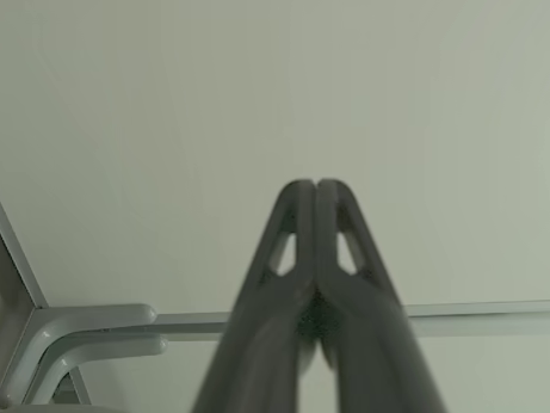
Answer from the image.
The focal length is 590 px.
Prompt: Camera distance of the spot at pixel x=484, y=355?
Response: 37.1 inches.

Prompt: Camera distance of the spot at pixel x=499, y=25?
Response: 23.7 inches.

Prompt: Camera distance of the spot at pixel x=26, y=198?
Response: 31.5 inches.

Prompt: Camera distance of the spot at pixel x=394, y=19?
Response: 23.8 inches.

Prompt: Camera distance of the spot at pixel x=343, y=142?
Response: 28.0 inches.

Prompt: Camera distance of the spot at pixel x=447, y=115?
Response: 26.6 inches.

